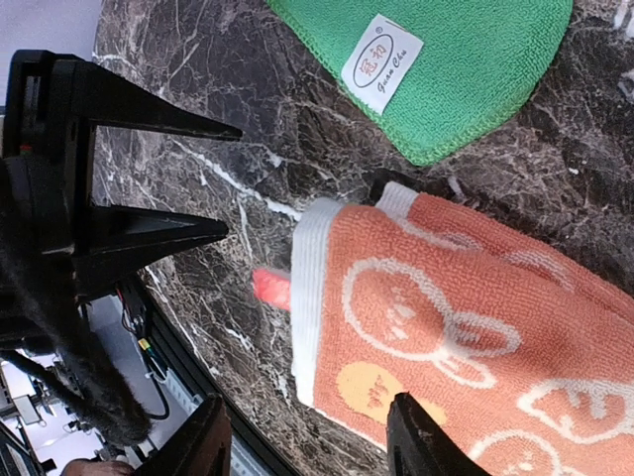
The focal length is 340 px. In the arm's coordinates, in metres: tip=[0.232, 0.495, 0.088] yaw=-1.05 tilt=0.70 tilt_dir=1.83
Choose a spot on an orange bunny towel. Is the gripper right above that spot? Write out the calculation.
Orange bunny towel: pixel (421, 297)
Spot straight below the gripper: (383, 343)
Offset right in the image ≈ 0.016 m
Offset up in the image ≈ 0.028 m
Image right, in the arm's axes = (cos(yaw), sin(yaw)) = (cos(-1.05), sin(-1.05)) = (0.498, -0.867)
Image up, in the arm's axes = (-sin(yaw), cos(yaw)) = (0.867, 0.498)
Move = offset right × image right + offset up × image up = 0.016 × (0.498, -0.867) + 0.028 × (0.867, 0.498) = (0.032, 0.000) m
New position = tip + move = (0.232, 0.495) + (0.032, 0.000) = (0.264, 0.495) m
Length of the move = √(0.032² + 0.000²) = 0.032 m
Lined up (within 0.02 m)? 0.032 ≥ 0.02, so no
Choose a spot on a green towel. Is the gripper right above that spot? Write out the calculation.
Green towel: pixel (487, 52)
Spot straight below the gripper: (383, 343)
Offset right in the image ≈ 0.028 m
Offset up in the image ≈ 0.111 m
Image right, in the arm's axes = (cos(yaw), sin(yaw)) = (cos(-1.05), sin(-1.05)) = (0.498, -0.867)
Image up, in the arm's axes = (-sin(yaw), cos(yaw)) = (0.867, 0.498)
Move = offset right × image right + offset up × image up = 0.028 × (0.498, -0.867) + 0.111 × (0.867, 0.498) = (0.110, 0.031) m
New position = tip + move = (0.232, 0.495) + (0.110, 0.031) = (0.342, 0.526) m
Length of the move = √(0.110² + 0.031²) = 0.114 m
Lined up (within 0.02 m)? 0.114 ≥ 0.02, so no
